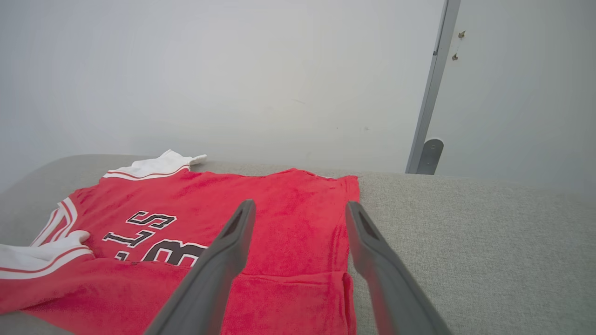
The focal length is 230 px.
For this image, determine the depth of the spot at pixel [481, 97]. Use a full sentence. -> The spot at pixel [481, 97] is at a depth of 47.8 cm.
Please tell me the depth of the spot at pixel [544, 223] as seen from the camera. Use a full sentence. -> In this image, the depth of the spot at pixel [544, 223] is roughly 24.5 cm.
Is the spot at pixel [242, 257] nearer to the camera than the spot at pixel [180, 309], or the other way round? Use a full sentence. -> Of the spot at pixel [180, 309] and the spot at pixel [242, 257], the camera is closer to the spot at pixel [180, 309].
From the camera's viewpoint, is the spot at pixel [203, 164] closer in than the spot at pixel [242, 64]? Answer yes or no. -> yes
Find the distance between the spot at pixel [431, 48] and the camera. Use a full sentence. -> The depth at the spot at pixel [431, 48] is 37.6 cm.
